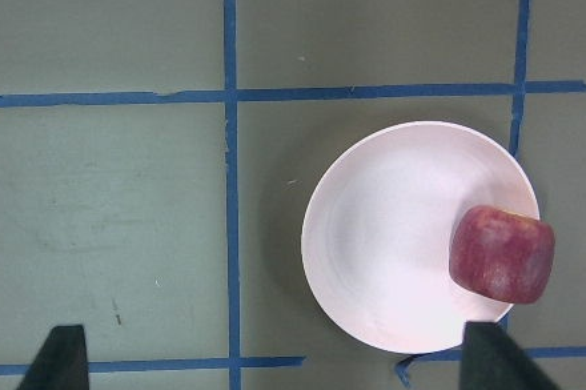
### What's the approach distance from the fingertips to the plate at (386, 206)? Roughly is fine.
Roughly 15in.

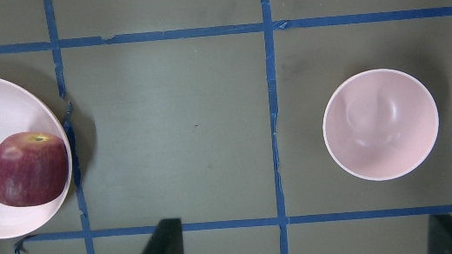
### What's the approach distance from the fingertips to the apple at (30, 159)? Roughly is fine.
Roughly 10in.

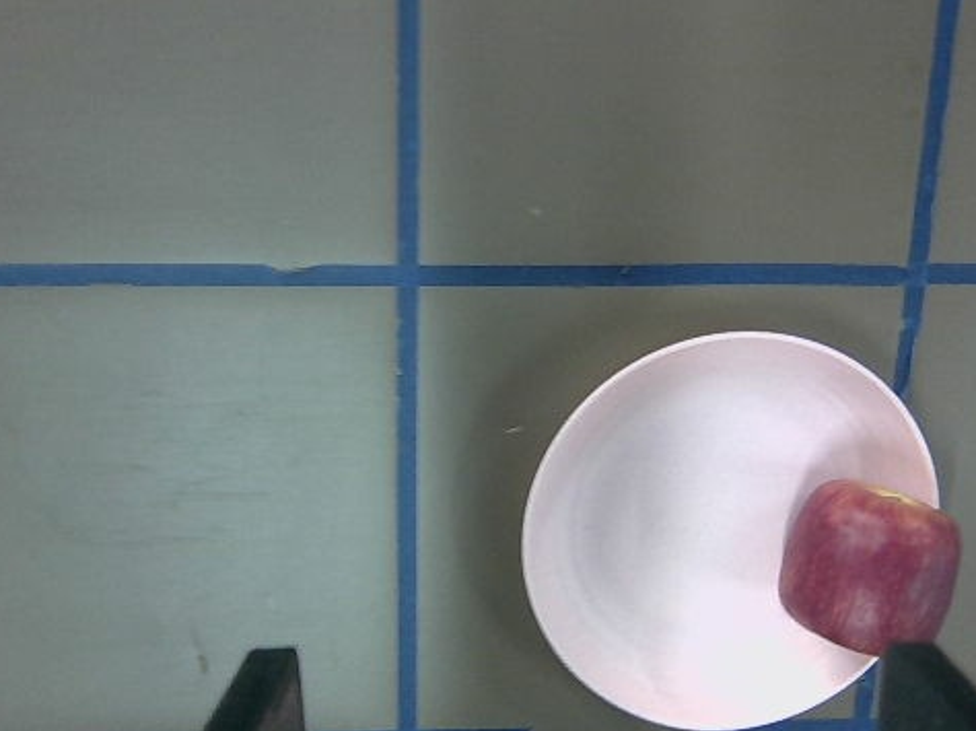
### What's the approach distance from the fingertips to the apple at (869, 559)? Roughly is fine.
Roughly 10in.

